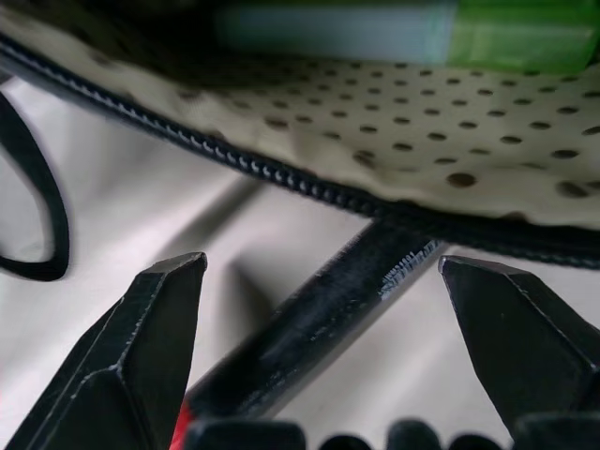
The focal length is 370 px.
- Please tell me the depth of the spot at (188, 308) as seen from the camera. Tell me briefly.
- The range from the camera to the spot at (188, 308) is 3.6 in.
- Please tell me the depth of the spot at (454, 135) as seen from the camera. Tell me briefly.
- The range from the camera to the spot at (454, 135) is 3.6 in.
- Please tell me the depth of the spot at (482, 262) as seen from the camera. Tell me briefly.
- The range from the camera to the spot at (482, 262) is 3.5 in.
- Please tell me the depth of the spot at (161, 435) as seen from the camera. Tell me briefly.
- The range from the camera to the spot at (161, 435) is 2.7 in.
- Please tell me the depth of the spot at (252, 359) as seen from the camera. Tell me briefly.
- The range from the camera to the spot at (252, 359) is 3.7 in.
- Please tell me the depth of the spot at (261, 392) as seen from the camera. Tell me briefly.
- The range from the camera to the spot at (261, 392) is 3.5 in.
